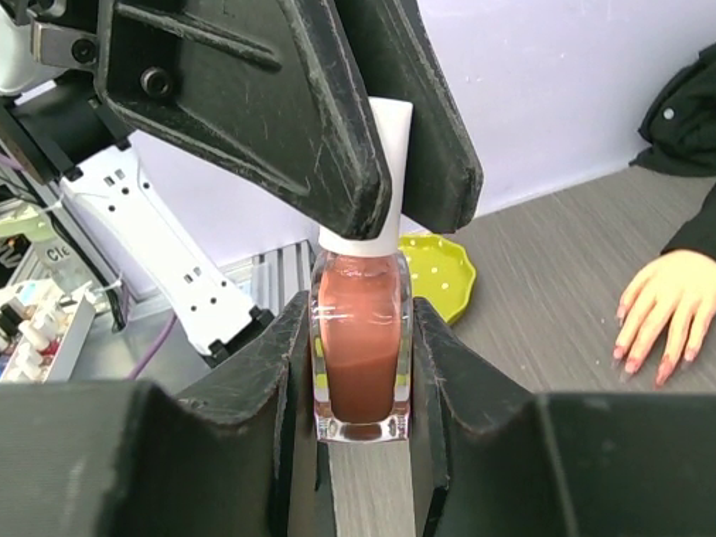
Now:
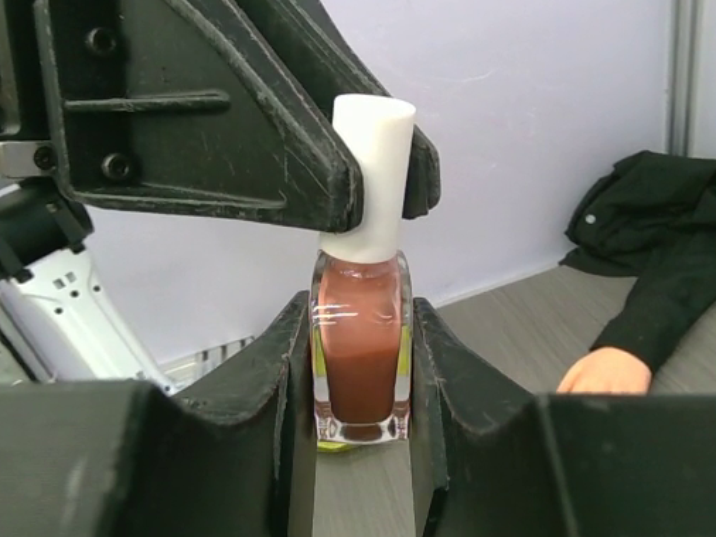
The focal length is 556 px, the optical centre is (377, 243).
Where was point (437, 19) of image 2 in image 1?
out of view
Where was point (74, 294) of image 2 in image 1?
[125, 191]
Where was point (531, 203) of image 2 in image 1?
[602, 98]
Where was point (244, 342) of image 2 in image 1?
[299, 246]
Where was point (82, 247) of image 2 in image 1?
[128, 143]
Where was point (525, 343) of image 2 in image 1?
[590, 246]
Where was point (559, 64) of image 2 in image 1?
out of view
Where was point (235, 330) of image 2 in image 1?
[291, 234]
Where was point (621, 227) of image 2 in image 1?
[704, 122]
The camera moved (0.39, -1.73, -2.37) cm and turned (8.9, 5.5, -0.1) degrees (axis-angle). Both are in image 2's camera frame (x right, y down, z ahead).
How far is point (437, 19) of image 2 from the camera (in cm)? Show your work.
Same point in image 1: out of view, so can't triangulate
Estimated depth: about 70.5 cm
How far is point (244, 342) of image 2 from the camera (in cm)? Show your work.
Same point in image 1: (299, 246)
Lens distortion: small
With the camera's turn undone = (299, 246) rotated by (-8.9, -5.5, 0.1) degrees = (242, 334)
Disparity in y = 334 - 342 = -8 px, too small to triangulate
Estimated depth: about 85.3 cm
